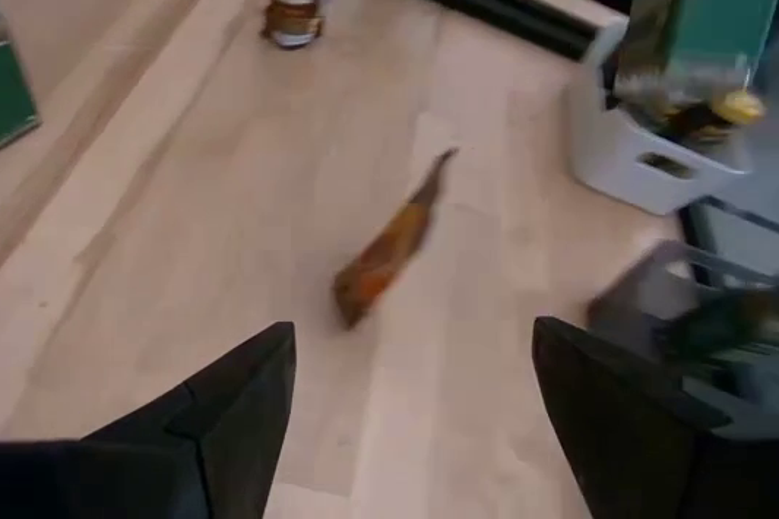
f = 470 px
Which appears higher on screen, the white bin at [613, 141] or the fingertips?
the white bin at [613, 141]

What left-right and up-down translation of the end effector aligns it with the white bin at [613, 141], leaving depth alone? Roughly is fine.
right: 9 inches; up: 0 inches

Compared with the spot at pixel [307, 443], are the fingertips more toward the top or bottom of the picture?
top

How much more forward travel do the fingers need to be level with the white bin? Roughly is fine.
14 inches

